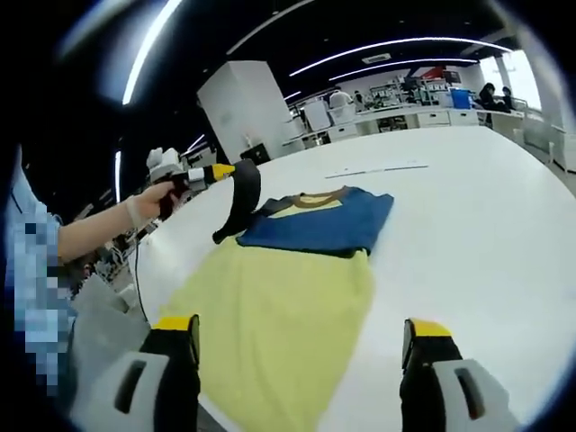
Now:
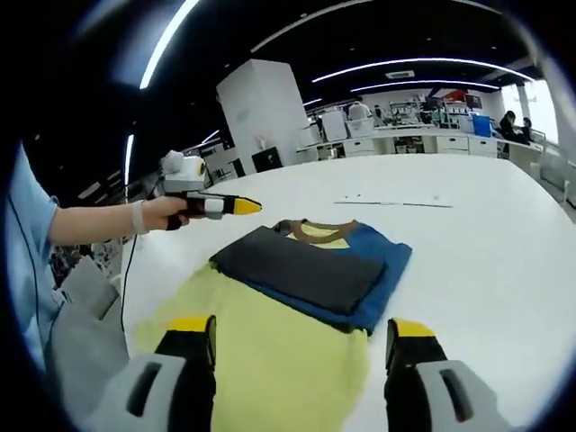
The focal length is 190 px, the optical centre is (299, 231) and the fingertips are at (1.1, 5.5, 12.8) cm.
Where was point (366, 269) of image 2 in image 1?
[357, 215]
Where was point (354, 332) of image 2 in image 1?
[355, 255]
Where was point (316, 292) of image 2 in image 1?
[318, 238]
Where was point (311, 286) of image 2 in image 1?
[315, 234]
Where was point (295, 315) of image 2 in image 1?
[303, 257]
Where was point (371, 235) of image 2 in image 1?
[359, 194]
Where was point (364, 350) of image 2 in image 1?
[365, 268]
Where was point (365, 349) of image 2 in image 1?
[366, 267]
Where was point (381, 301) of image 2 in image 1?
[372, 232]
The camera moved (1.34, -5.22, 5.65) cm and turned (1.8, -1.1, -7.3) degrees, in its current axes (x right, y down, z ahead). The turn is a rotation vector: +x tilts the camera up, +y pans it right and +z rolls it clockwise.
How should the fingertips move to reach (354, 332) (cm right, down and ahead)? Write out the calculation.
Same point in image 1: (355, 255)
Lens distortion: too large to triangulate
Depth by eye ≈ 16.1 cm
Right of the camera ≈ 5.4 cm
Down from the camera ≈ 9.9 cm
From the fingertips = (right, down, depth) - fingertips = (5.4, 9.9, 16.1) - (1.1, 5.5, 12.8) = (4.3, 4.4, 3.3) cm
Between the fingers? no
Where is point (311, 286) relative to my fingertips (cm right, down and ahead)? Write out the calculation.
Same point in image 1: (315, 234)
Lens distortion: small
Corrected for the turn = (315, 234) rotated by (-1.8, 1.1, 7.3) degrees = (318, 242)
Parallax in y = 242 - 286 = -44 px
Pixels from centre = 242 - 231 = 11 px
Depth = (focal length × move down - pixels from centre × move ahead) / parallax = (190 × (-5.22) - 11 × 5.65) / (-44) = (-991.8 - 62.15) / (-44) = -1053.95 / (-44) = 24.0 cm
Right of the camera ≈ 1.7 cm
Down from the camera ≈ 7.2 cm
From the fingertips = (right, down, depth) - fingertips = (1.7, 7.2, 24.0) - (1.1, 5.5, 12.8) = (0.6, 1.7, 11.2) cm
Between the fingers? no
